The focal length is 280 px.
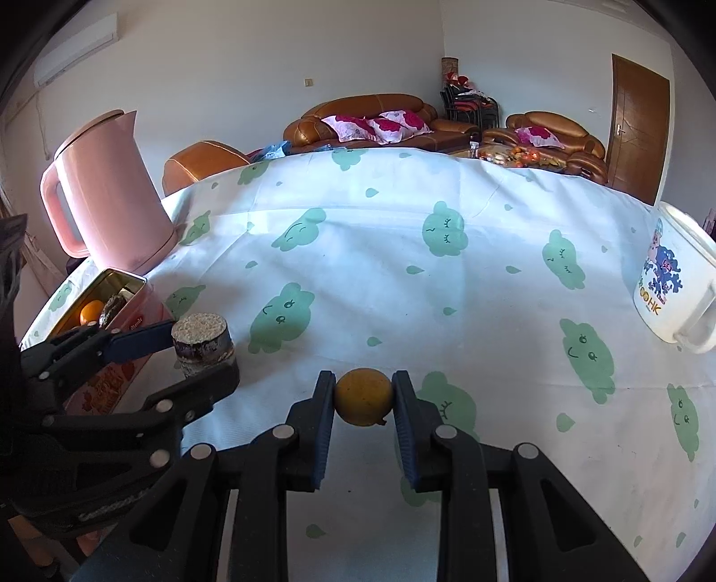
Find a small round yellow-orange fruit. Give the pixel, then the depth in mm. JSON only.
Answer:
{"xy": [363, 397], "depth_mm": 102}

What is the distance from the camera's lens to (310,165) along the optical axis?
0.293m

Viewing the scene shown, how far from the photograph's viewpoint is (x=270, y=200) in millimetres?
300

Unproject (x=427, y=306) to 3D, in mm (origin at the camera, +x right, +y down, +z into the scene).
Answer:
(45, -1, 185)

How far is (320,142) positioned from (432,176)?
87.34 inches

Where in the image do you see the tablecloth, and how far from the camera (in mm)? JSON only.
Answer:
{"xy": [381, 250], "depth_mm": 236}

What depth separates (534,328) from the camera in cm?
15.9

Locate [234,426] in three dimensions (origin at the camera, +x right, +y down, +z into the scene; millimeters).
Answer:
(-72, 67, 134)

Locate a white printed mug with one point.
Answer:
(671,285)

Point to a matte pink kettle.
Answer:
[110,192]

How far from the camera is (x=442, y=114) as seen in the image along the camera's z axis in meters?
3.202

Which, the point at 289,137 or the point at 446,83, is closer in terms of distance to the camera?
the point at 289,137

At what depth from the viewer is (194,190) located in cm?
34.2

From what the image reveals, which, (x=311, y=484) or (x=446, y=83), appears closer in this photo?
(x=311, y=484)

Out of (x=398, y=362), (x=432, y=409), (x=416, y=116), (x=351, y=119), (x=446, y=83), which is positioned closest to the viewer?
(x=432, y=409)

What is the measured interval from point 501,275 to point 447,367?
0.336ft

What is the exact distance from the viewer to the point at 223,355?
0.459 ft

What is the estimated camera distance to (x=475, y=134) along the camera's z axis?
2610 mm

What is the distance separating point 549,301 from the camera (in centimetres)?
17.5

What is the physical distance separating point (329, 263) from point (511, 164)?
1726 mm

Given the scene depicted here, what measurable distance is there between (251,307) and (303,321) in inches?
1.99
